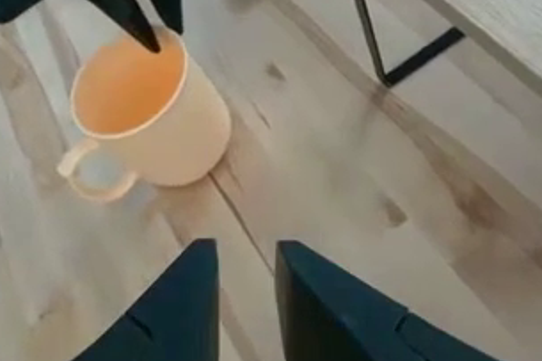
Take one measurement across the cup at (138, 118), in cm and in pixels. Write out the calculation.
Physical size: about 10.0 cm
Opposite edges: (120, 38), (154, 184)
Size in pixels = sqrt((154 - 120)^2 + (184 - 38)^2) = 150 px
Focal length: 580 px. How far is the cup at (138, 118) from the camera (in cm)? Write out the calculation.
Distance from the camera = focal length * physical size / size in pixels = 580 * 10.0 / 150 = 38.7 cm
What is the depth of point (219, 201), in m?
0.406
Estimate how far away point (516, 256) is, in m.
0.313
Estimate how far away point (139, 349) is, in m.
0.065
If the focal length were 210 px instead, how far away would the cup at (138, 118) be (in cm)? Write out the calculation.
Distance from the camera = focal length * physical size / size in pixels = 210 * 10.0 / 150 = 14.0 cm
